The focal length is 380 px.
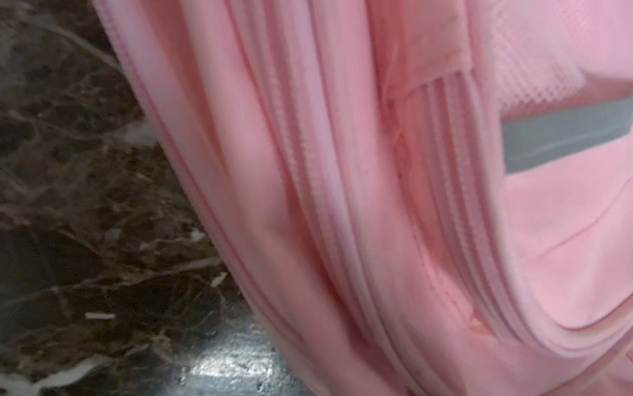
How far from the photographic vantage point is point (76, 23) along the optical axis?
0.338ft

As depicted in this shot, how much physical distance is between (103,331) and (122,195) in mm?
37

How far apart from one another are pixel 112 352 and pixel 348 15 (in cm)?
10.8

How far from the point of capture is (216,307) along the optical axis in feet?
0.407

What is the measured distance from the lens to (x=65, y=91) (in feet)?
0.339

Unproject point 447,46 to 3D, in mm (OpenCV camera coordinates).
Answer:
(24, -26, 69)

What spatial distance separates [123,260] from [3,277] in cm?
2.7

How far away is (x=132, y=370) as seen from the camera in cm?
11.5

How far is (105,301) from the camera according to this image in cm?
11.1

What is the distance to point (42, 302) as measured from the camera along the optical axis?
10.5 centimetres

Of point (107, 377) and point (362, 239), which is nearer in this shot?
point (362, 239)

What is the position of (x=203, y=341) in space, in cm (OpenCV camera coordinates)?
(-3.6, 4.4, 12.3)

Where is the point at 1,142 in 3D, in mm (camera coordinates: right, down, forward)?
(-79, -13, 99)

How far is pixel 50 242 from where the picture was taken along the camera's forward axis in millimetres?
104

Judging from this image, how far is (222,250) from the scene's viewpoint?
0.357ft

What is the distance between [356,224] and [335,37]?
38 millimetres

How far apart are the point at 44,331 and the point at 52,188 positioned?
0.120 feet

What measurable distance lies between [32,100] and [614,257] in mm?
179

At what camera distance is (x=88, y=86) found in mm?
105
